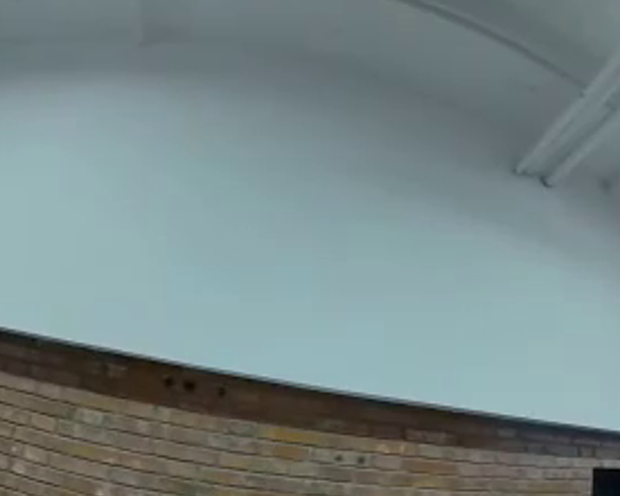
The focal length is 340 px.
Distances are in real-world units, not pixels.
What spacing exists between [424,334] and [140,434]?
1077 millimetres

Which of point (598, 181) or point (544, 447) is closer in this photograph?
point (544, 447)

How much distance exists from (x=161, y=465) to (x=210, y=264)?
2.320 ft

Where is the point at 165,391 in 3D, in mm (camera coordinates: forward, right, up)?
(1076, -516, -465)

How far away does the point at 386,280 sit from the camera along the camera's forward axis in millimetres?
1272

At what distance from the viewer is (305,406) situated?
111.0 centimetres

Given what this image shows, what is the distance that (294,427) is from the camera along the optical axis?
1067 mm

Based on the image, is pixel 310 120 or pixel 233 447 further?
pixel 310 120

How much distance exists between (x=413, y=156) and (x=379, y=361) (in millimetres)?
1035

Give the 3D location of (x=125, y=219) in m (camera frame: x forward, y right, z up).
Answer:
(1.250, -0.676, 0.133)

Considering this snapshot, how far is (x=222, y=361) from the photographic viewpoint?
102.5 cm

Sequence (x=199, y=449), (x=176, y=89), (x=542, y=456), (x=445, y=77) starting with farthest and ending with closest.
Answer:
1. (x=445, y=77)
2. (x=176, y=89)
3. (x=542, y=456)
4. (x=199, y=449)

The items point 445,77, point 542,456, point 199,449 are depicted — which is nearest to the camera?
point 199,449

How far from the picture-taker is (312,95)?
5.784 feet

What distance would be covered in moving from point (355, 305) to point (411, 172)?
0.753 metres

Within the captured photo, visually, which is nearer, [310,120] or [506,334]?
[506,334]

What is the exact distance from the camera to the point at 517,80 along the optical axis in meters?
1.785

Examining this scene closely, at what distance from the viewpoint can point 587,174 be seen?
2029mm

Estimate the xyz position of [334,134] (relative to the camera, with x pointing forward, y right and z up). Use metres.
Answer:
(1.636, 0.107, 0.527)

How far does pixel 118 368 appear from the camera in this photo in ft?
3.593

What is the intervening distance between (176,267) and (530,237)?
5.269ft

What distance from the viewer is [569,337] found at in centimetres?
130.2

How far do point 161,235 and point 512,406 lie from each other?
148.1 centimetres
